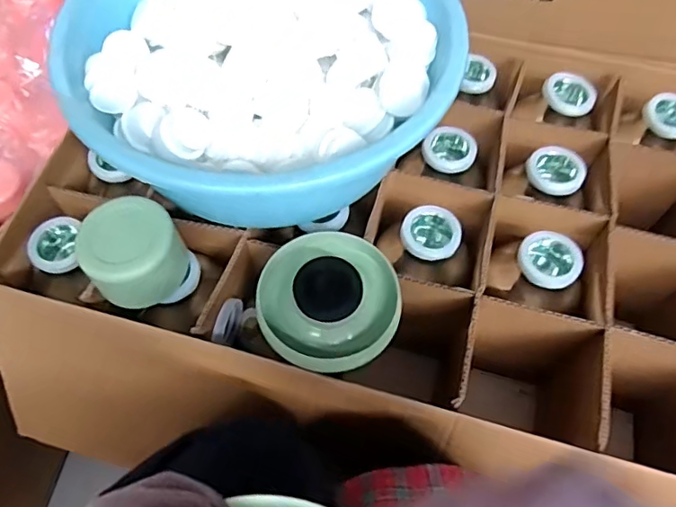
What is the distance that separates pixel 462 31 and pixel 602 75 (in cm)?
27.7

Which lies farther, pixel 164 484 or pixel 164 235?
pixel 164 235

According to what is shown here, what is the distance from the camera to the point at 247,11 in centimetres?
53.7

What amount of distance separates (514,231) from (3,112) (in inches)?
27.62

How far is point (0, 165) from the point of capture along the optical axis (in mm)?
692

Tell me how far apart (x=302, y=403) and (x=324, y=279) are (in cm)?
10.8

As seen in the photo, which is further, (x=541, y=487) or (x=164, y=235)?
(x=164, y=235)

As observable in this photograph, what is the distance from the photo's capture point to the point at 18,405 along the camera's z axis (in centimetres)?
58.3

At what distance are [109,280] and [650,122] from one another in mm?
590

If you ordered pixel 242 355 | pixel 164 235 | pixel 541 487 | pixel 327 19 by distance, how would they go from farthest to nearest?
pixel 327 19 > pixel 242 355 > pixel 164 235 > pixel 541 487

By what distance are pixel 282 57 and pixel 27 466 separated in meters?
0.510

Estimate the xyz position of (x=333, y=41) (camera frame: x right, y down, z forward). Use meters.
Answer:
(-0.006, -0.210, 0.543)

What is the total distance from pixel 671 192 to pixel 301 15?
0.457m

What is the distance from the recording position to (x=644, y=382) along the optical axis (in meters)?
0.550

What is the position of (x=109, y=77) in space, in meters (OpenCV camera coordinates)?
(-0.199, -0.153, 0.467)

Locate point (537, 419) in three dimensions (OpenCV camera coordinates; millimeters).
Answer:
(216, 181, 618)

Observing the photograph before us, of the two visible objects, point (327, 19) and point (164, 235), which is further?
point (327, 19)

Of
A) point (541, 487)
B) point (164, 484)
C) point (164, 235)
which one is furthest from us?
point (164, 235)

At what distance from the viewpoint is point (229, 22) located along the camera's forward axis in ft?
1.740

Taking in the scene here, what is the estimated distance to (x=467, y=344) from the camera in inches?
18.84

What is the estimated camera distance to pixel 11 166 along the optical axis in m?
0.697

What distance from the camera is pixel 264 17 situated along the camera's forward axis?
0.540 meters

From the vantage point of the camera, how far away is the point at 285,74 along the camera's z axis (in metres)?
0.537
